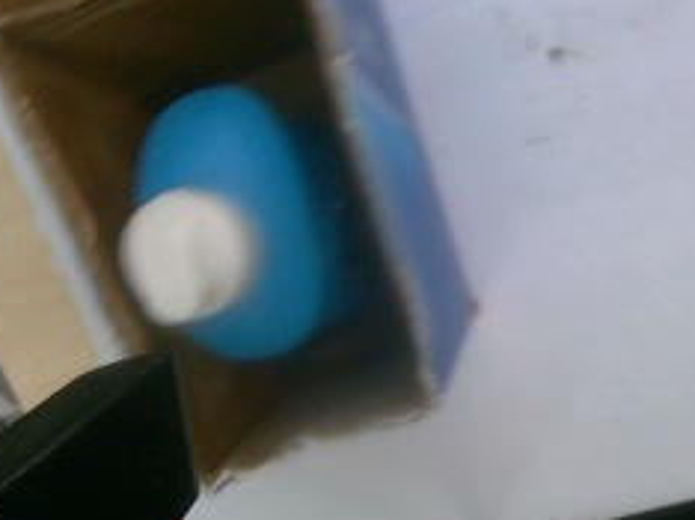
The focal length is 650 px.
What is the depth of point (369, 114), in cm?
20.7
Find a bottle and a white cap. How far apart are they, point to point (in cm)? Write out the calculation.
Bottle: pixel (245, 230), depth ≈ 17.2 cm
White cap: pixel (194, 257), depth ≈ 15.8 cm
Gap in the image plane ≈ 1.2 cm
Depth gap = 17.2 - 15.8 = 1.4 cm
Distance = √(gap in the image plane² + depth gap²) = √(1.2² + 1.4²) = 1.8 cm
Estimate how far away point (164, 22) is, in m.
0.224
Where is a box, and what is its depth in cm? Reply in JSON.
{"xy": [408, 262], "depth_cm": 20.4}
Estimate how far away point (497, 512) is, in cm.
38.9
